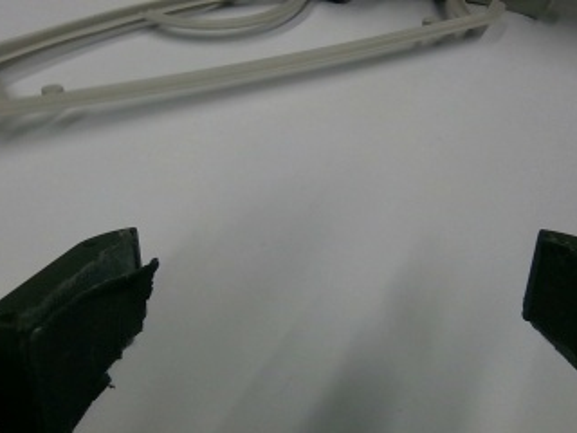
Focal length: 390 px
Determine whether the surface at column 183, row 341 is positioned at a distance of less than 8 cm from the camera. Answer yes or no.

no

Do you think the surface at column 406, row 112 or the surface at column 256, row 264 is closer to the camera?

the surface at column 256, row 264

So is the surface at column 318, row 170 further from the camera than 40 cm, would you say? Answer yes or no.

no

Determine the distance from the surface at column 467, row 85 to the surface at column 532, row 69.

~5.3 cm

